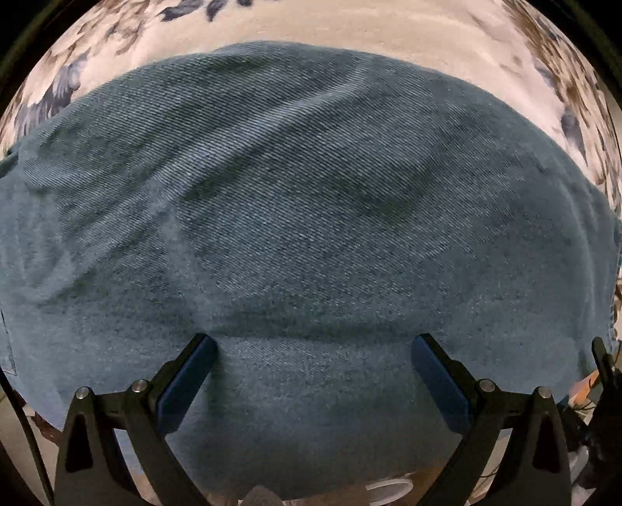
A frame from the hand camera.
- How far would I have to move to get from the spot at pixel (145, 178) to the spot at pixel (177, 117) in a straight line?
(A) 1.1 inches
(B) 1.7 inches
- (A)
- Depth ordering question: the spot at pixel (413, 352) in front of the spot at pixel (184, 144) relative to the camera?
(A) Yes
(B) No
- (B)
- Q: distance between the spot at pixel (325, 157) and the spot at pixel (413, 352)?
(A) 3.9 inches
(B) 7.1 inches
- (A)
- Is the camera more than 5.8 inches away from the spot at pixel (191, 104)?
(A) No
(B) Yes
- (A)
